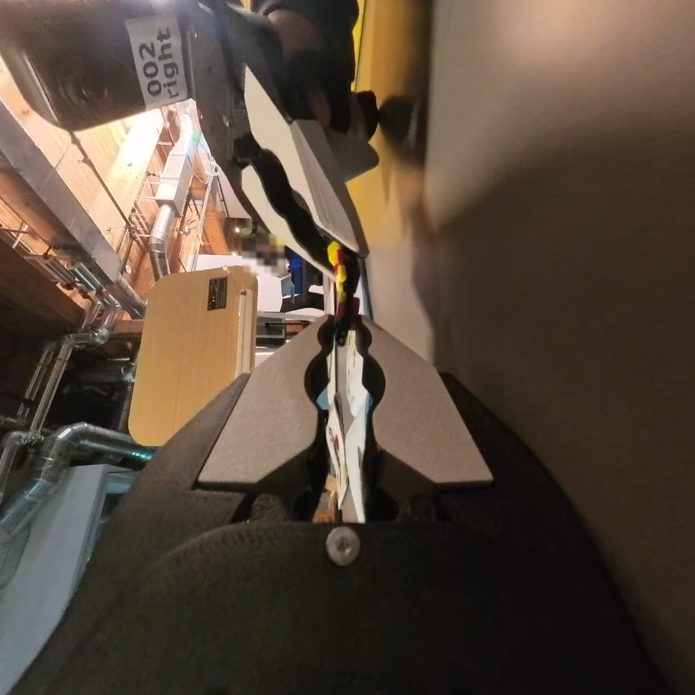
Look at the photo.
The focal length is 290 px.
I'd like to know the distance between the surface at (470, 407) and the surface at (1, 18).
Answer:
226 mm
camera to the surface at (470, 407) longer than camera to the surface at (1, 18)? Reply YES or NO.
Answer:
NO
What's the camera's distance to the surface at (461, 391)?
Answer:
89 mm
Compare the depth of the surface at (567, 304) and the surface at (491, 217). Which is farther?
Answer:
the surface at (491, 217)
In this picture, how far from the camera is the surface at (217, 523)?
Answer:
56 mm
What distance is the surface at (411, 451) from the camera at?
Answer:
71 mm
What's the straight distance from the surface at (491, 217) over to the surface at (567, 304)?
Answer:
39 mm
